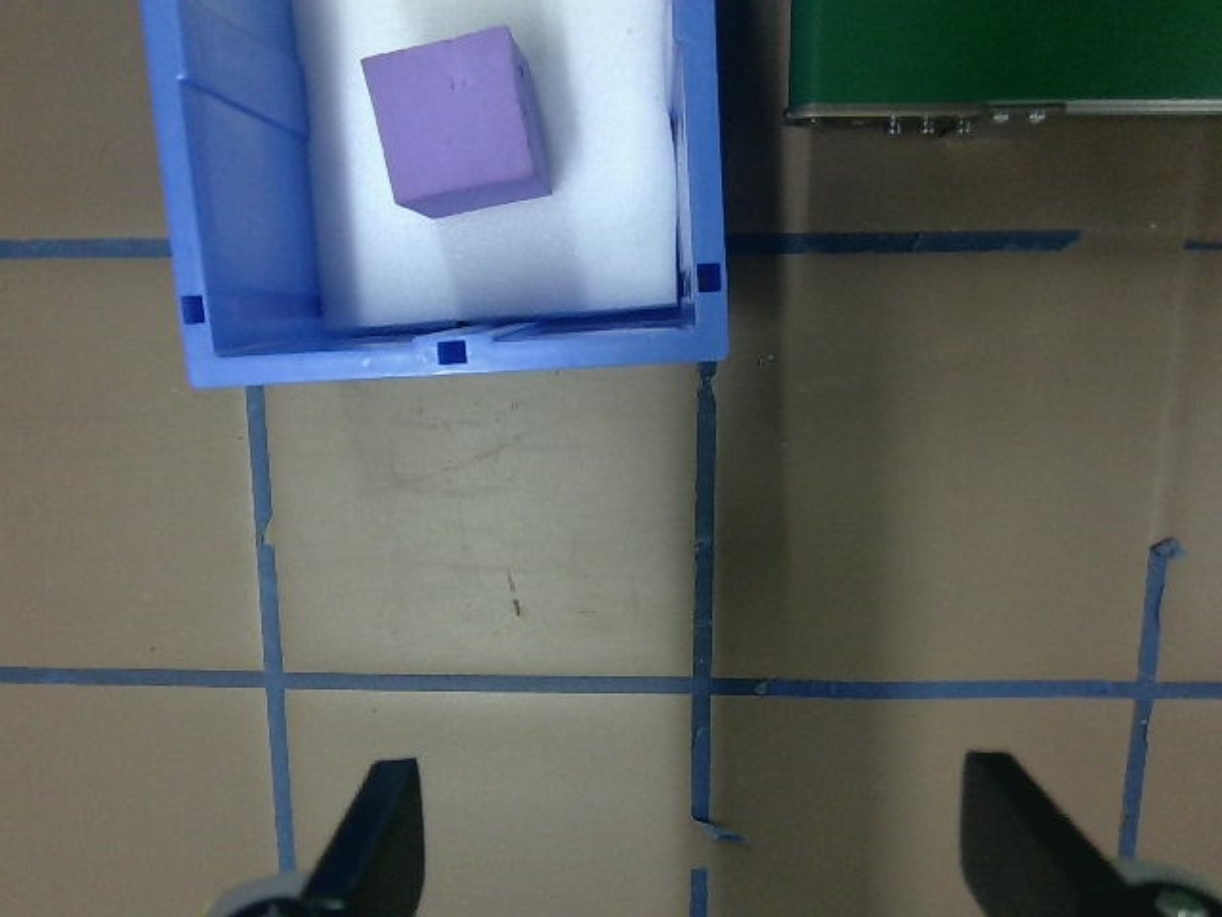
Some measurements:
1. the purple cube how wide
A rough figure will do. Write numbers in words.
Seven centimetres.
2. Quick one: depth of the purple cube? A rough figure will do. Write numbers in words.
Thirty-six centimetres.
